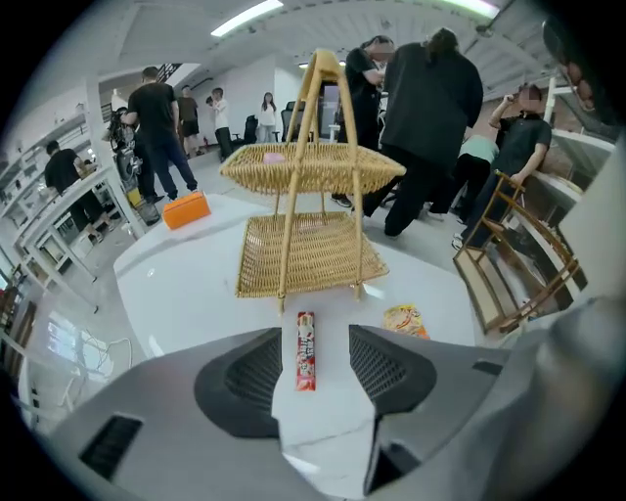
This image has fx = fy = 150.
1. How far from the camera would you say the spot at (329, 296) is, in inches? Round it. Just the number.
10
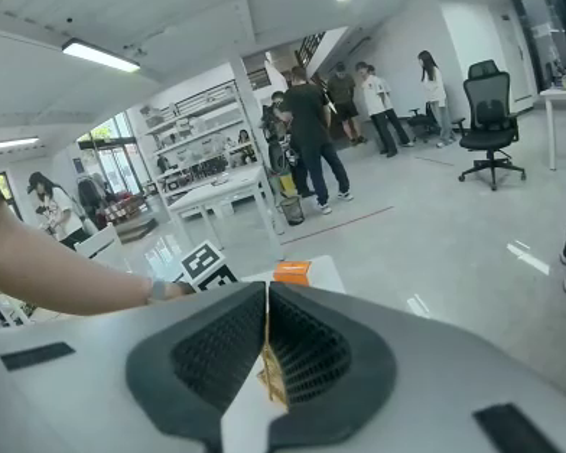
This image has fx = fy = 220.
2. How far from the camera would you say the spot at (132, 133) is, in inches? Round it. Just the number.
152
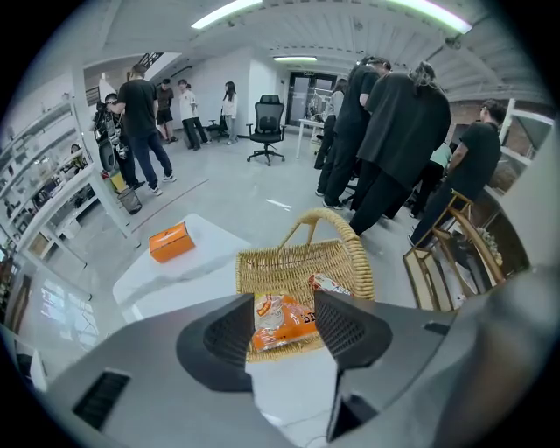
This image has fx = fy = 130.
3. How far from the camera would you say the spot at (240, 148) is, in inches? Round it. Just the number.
106
